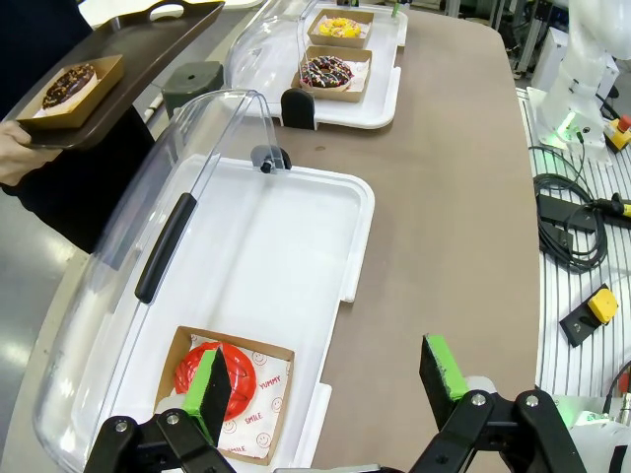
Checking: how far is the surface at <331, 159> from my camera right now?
approximately 543 millimeters
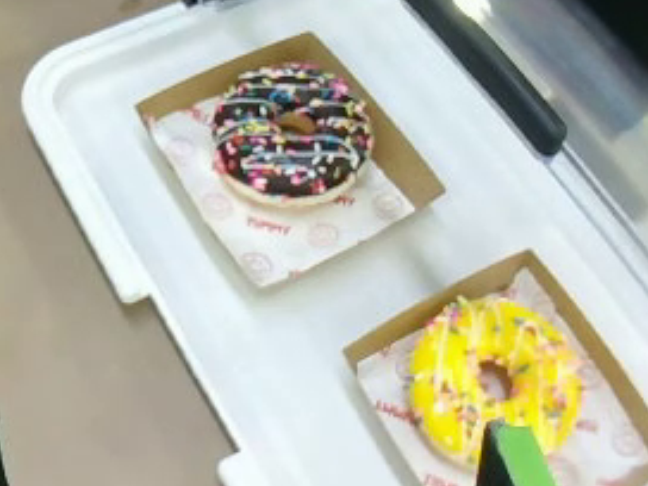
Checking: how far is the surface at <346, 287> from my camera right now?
approximately 484 millimeters
